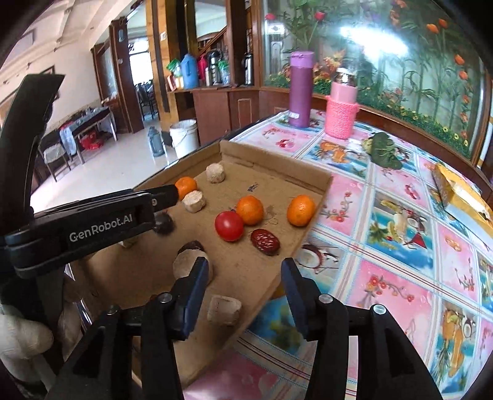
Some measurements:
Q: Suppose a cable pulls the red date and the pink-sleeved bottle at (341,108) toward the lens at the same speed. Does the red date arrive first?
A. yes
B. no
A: A.
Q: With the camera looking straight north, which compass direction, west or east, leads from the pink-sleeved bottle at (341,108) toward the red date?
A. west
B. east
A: A.
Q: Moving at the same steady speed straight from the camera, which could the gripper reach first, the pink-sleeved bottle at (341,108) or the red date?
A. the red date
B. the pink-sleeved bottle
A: A.
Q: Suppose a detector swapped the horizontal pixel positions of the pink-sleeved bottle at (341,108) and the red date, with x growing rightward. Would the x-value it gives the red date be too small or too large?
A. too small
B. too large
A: B.
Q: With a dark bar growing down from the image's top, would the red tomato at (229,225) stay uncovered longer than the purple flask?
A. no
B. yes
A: B.
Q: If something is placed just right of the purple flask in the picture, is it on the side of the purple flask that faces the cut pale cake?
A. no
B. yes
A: A.
